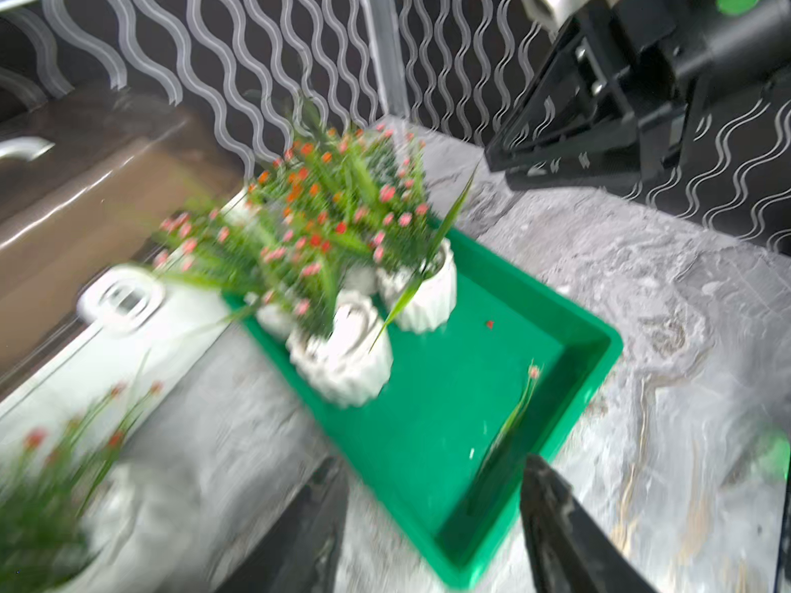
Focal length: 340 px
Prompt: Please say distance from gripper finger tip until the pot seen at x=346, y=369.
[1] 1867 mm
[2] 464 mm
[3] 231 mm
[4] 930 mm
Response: 3

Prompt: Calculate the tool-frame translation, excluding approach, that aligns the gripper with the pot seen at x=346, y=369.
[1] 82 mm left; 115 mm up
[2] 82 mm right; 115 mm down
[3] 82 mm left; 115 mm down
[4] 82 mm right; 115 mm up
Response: 3

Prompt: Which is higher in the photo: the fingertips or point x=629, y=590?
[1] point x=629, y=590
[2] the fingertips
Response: 2

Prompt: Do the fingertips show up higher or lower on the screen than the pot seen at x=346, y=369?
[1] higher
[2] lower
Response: 2

